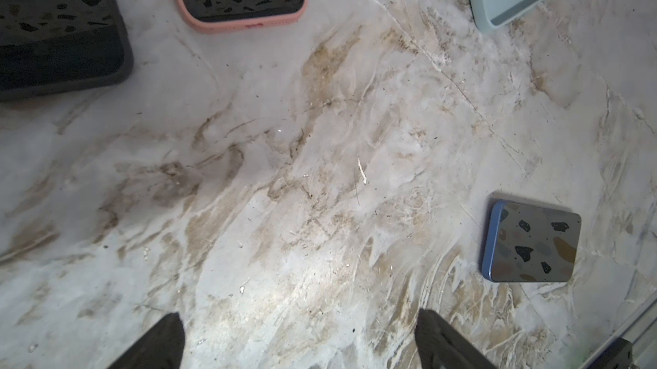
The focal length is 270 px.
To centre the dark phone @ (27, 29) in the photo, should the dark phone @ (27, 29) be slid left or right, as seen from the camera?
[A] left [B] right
B
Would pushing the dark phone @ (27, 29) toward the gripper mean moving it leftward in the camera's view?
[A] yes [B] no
B
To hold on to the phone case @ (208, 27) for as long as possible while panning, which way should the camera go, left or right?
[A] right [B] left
B
